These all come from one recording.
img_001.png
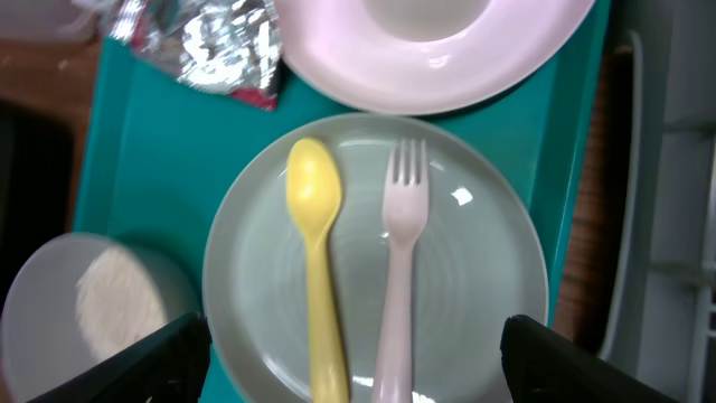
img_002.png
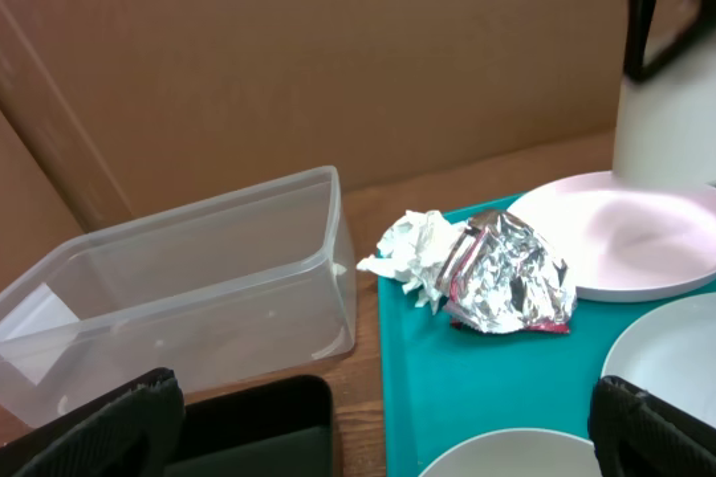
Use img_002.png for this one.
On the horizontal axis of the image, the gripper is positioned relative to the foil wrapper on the left.
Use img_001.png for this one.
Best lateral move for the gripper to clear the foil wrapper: right.
